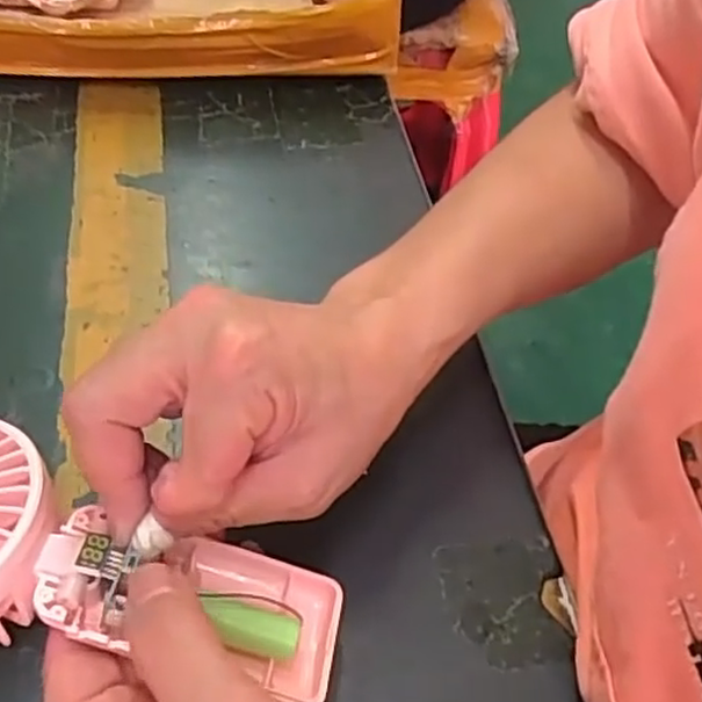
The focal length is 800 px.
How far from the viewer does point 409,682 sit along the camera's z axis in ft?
0.928

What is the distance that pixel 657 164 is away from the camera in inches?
12.69

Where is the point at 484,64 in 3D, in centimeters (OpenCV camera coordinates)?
(17.2, -37.5, 105.1)

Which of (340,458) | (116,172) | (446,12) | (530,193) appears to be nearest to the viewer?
(340,458)

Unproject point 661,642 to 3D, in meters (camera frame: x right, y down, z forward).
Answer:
(0.083, 0.078, 0.222)

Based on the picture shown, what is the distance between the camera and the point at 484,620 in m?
0.299

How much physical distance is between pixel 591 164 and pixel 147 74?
0.969 ft

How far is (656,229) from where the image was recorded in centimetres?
35.0

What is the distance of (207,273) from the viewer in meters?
0.406

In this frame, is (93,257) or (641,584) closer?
(641,584)

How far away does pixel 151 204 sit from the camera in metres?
0.435

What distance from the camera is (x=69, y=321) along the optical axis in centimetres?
37.1

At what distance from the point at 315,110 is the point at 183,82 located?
85 millimetres

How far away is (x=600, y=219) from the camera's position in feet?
1.088

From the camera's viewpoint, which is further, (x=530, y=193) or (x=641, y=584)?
(x=530, y=193)

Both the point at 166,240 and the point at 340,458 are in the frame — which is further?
the point at 166,240

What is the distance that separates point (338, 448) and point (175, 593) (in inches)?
2.70

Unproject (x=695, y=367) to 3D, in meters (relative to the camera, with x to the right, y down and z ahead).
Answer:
(0.085, 0.004, 0.204)

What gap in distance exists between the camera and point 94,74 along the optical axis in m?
0.496

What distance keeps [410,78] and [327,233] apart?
0.700 m

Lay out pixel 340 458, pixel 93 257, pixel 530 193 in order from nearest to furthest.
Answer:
pixel 340 458
pixel 530 193
pixel 93 257

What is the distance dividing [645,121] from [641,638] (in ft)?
0.630

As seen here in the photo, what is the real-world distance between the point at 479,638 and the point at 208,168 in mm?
297
